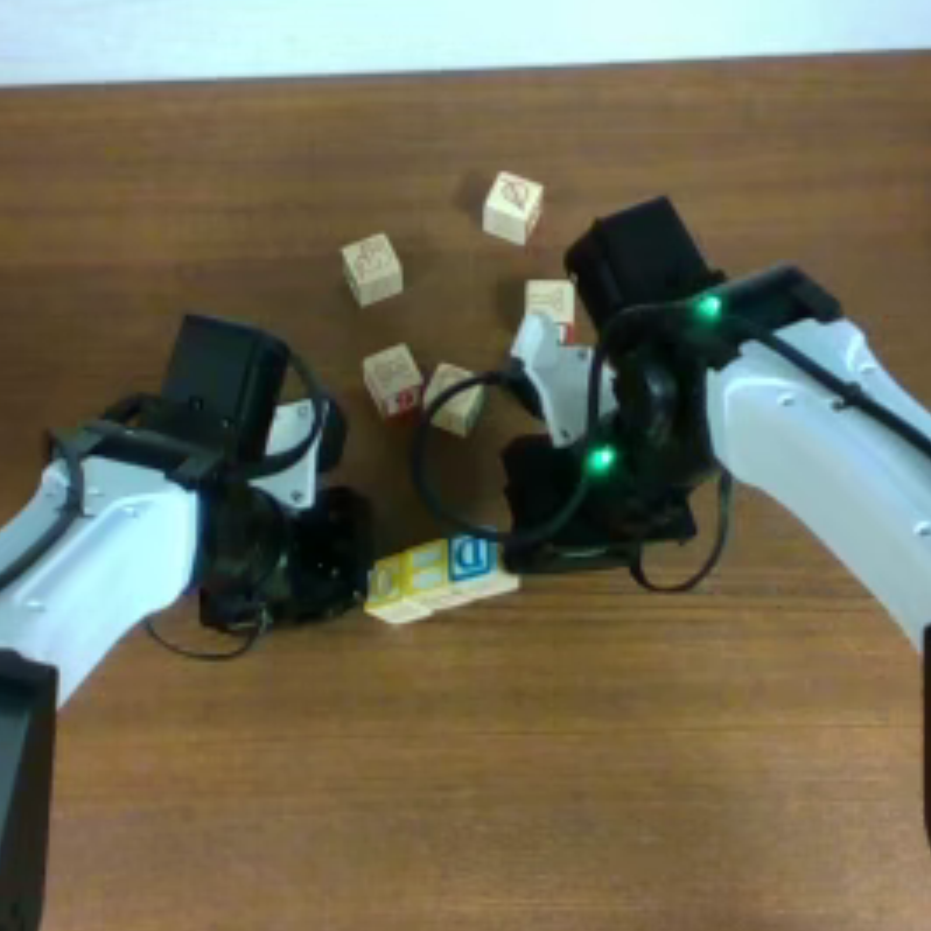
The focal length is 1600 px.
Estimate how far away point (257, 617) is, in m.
0.860
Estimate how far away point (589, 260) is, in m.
0.766
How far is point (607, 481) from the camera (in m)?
0.786
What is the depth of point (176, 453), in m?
0.694
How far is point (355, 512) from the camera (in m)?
0.847
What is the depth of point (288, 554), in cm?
82.2
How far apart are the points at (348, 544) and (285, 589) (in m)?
0.041
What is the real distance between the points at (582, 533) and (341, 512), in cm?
13.3
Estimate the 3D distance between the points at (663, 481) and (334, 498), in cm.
18.4
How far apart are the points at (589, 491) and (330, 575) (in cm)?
14.7
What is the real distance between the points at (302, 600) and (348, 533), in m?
0.043
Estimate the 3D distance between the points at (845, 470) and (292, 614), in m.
0.357
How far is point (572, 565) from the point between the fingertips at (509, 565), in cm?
9.1
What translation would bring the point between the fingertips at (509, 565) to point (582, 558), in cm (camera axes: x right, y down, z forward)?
3.3, -0.4, -9.2
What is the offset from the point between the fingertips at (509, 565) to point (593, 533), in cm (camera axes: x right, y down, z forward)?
3.9, -1.7, -9.4
